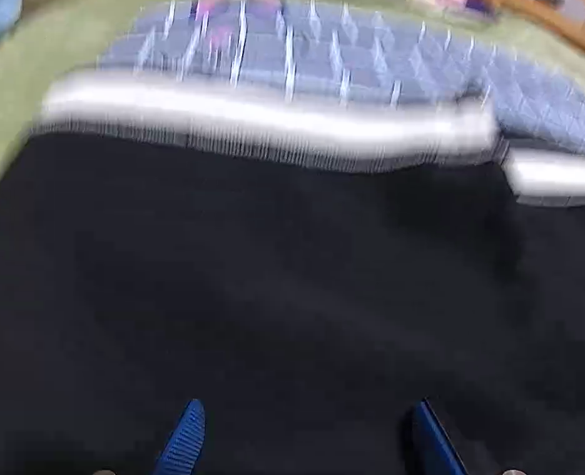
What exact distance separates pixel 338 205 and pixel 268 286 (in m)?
0.057

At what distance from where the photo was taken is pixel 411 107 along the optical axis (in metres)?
0.290

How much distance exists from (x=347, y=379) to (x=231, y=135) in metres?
0.139

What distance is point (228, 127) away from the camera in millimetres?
209

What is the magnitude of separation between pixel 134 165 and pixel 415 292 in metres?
0.151

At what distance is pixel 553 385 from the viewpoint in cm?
15.3

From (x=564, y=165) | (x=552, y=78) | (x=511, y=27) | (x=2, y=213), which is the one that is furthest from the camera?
(x=511, y=27)

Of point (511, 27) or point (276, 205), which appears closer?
point (276, 205)

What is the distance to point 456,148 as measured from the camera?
0.227 m

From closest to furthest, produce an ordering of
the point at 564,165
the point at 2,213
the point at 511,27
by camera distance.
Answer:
the point at 2,213, the point at 564,165, the point at 511,27

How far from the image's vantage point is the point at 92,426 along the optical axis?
11.0cm

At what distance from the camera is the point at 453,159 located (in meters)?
0.221

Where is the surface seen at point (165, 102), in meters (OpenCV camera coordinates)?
(-0.076, -0.084, 0.216)

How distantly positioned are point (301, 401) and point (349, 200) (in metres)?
0.102

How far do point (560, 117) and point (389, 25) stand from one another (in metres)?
0.243

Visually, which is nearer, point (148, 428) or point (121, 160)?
point (148, 428)

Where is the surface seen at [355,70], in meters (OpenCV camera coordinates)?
(0.053, -0.149, 0.317)

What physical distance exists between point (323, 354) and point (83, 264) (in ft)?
0.361

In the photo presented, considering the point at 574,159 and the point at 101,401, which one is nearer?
the point at 101,401

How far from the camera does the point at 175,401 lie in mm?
122

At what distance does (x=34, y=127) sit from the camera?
0.654 feet

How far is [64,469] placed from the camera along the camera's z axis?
0.096 metres

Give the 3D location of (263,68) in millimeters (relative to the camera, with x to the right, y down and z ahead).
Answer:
(-25, -141, 297)
